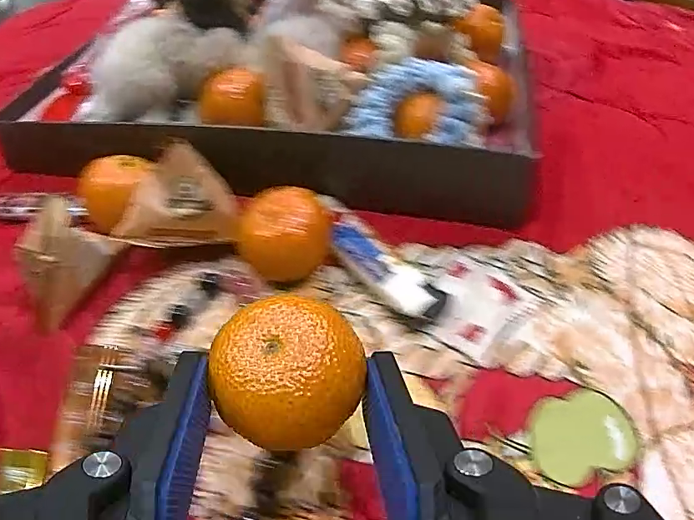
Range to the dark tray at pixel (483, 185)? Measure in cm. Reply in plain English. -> The range from the camera to the dark tray at pixel (483, 185) is 20.1 centimetres.
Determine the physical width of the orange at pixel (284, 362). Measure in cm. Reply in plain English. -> In reality, the orange at pixel (284, 362) is 3.6 centimetres wide.
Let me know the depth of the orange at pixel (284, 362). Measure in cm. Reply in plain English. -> The z-distance from the camera to the orange at pixel (284, 362) is 10.9 centimetres.
